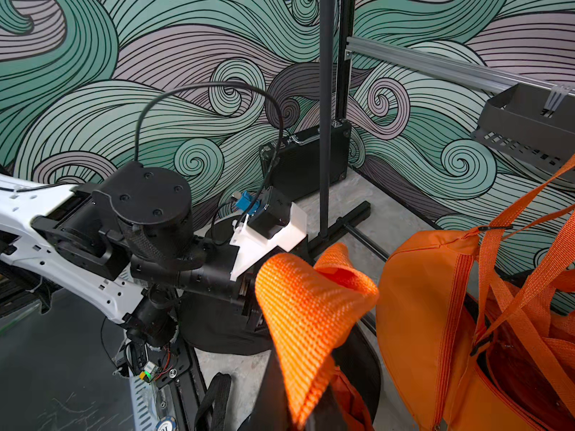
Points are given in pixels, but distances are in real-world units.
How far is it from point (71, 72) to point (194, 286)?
50.9 cm

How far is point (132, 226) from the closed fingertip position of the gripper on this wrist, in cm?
16.3

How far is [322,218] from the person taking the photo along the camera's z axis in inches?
25.09

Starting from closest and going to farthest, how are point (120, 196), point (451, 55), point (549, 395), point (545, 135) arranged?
point (120, 196) → point (549, 395) → point (545, 135) → point (451, 55)

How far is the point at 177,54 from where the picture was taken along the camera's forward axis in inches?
21.72

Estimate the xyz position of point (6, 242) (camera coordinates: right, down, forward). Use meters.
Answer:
(-0.400, 0.036, 0.351)

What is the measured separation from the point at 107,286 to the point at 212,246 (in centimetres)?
29.6

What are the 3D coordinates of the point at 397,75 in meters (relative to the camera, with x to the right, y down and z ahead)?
(0.310, -0.366, 0.671)

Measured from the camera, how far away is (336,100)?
0.868m

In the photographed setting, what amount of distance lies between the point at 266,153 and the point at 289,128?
0.708 feet

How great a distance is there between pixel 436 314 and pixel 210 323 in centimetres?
46.1

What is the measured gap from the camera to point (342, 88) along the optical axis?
839 millimetres

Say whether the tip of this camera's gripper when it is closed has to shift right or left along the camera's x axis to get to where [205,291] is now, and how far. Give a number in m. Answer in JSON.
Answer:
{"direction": "left", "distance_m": 0.088}

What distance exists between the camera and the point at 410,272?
40.5 cm

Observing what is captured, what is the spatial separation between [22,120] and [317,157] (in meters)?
0.666

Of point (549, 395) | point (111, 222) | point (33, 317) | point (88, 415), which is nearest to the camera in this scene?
point (111, 222)

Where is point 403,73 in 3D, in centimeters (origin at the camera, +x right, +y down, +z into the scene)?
(31.8, -36.4, 65.3)

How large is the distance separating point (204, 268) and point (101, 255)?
10.3 cm

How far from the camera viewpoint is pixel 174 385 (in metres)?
0.492

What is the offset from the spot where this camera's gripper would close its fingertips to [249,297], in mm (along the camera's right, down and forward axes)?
(-41, 32, 163)

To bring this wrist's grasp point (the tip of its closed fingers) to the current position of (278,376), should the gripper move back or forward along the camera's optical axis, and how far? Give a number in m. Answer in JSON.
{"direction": "back", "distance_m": 0.023}

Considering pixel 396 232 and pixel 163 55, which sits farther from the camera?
pixel 396 232

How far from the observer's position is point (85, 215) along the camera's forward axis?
0.250 m

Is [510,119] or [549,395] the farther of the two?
[510,119]

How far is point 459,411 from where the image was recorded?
0.325 m

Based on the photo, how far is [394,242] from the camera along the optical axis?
0.701 m

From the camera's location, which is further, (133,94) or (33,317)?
(33,317)
